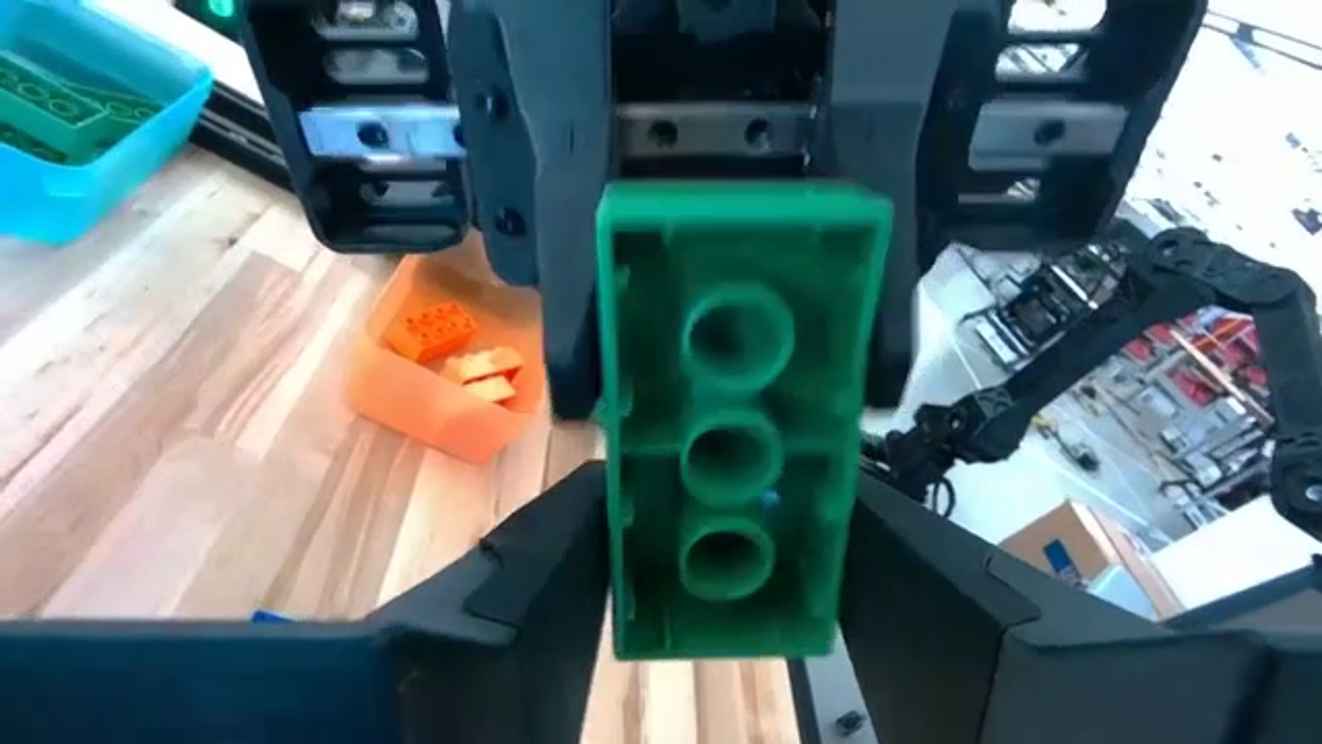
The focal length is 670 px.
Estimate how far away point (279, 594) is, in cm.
34.6
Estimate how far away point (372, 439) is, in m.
0.443
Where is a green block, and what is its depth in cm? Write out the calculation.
Pixel: (740, 261)
Endpoints: (602, 420), (858, 420)
Apparent span = 858 - 602 = 256 px
Physical span ~ 3.4 cm
Depth = focal length * physical span / apparent span = 670 * 3.4 / 256 = 8.9 cm
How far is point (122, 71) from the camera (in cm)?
48.5
